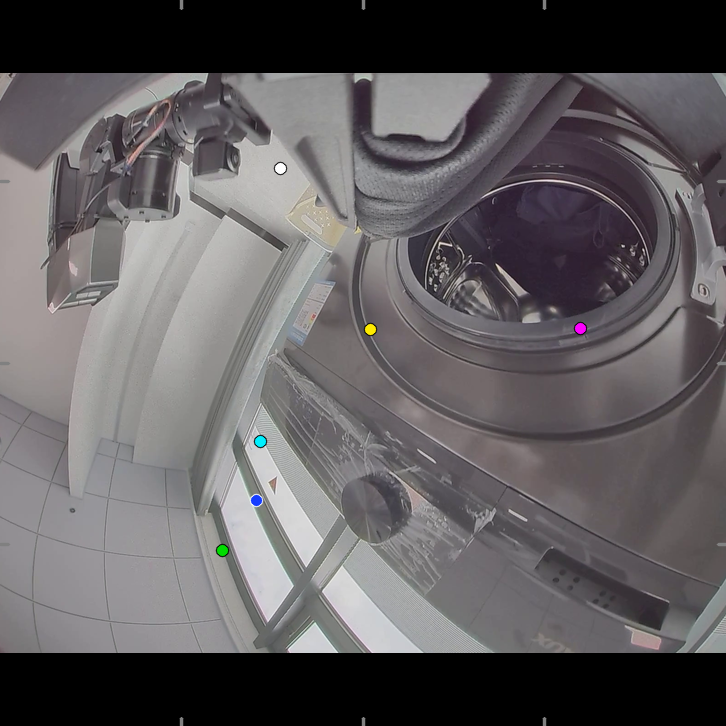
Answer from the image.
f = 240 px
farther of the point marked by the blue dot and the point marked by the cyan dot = point marked by the cyan dot
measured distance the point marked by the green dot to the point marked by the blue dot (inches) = 33
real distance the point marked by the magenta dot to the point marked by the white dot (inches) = 57
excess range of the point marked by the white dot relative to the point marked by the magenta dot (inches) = 34
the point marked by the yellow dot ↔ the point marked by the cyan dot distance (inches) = 78
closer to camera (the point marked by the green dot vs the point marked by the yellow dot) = point marked by the yellow dot
